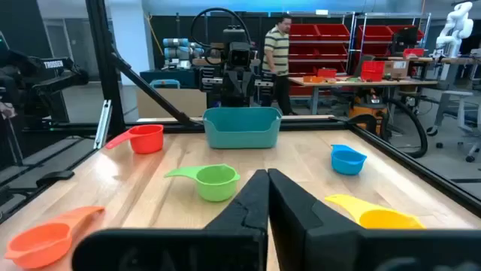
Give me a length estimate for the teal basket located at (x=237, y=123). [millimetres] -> Around 176 millimetres
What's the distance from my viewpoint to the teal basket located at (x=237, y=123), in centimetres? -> Around 66.7 centimetres
